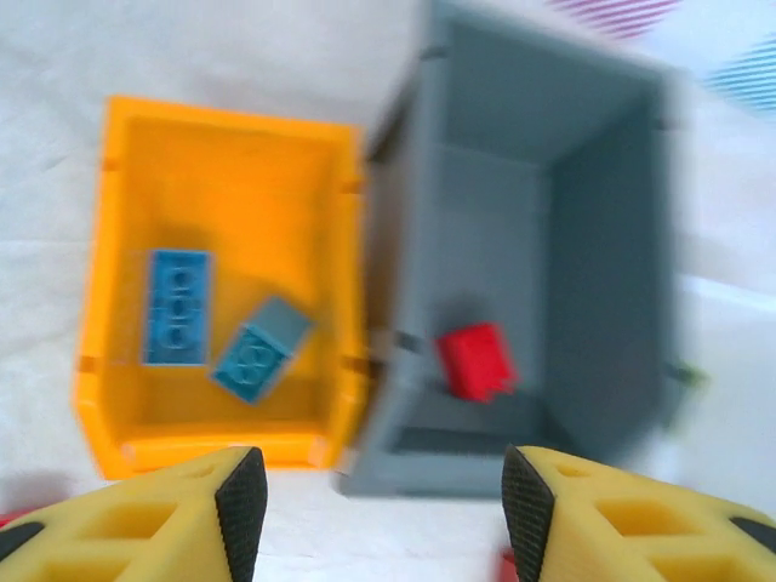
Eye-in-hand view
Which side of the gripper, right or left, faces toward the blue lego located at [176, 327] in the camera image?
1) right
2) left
2
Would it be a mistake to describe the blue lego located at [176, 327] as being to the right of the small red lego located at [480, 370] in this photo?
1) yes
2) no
1
